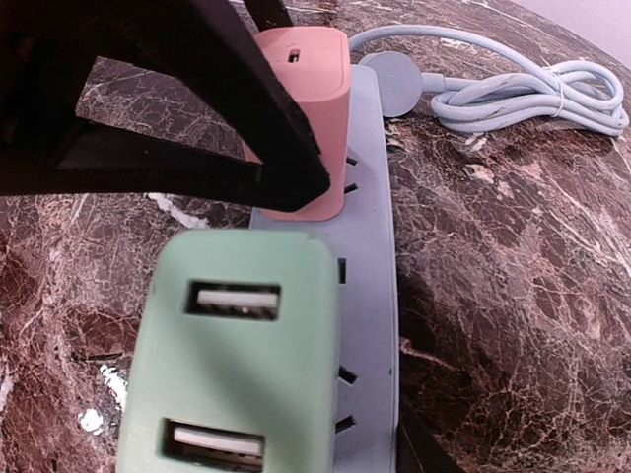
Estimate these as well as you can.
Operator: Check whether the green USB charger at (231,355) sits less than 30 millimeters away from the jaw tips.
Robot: no
